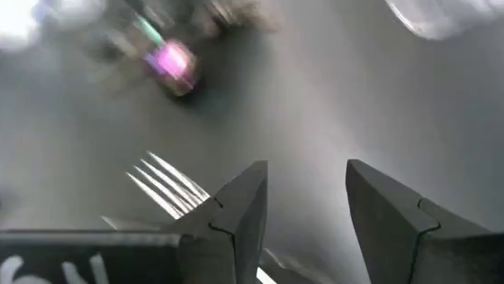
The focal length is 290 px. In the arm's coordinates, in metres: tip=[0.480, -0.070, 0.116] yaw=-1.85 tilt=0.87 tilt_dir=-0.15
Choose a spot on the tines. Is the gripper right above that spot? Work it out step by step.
Tines: at (168, 186)
Where the gripper would land: (317, 221)
Offset right in the picture ≈ -0.113 m
Offset up in the picture ≈ 0.028 m
Picture right, in the arm's axes = (cos(yaw), sin(yaw)) = (cos(-1.85), sin(-1.85)) = (-0.276, -0.961)
Picture up, in the arm's axes = (-sin(yaw), cos(yaw)) = (0.961, -0.276)
Move = offset right × picture right + offset up × picture up = -0.113 × (-0.276, -0.961) + 0.028 × (0.961, -0.276) = (0.058, 0.101) m
Target = tip + move = (0.480, -0.070) + (0.058, 0.101) = (0.538, 0.031) m
Length of the move = √(0.058² + 0.101²) = 0.116 m
Lined up (within 0.02 m)? 0.116 ≥ 0.02, so no
